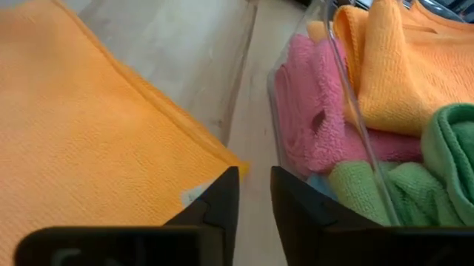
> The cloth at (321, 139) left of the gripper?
no
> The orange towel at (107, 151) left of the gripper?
yes
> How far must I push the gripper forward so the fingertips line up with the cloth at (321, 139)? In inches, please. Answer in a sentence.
Ignoring sideways offset, the cloth at (321, 139) is ahead of the fingertips along the tool axis by 1.8in.
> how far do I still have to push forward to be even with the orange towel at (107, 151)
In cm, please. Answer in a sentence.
Depth-wise, along the approach, the orange towel at (107, 151) lies in front of the fingers by 3.7cm.
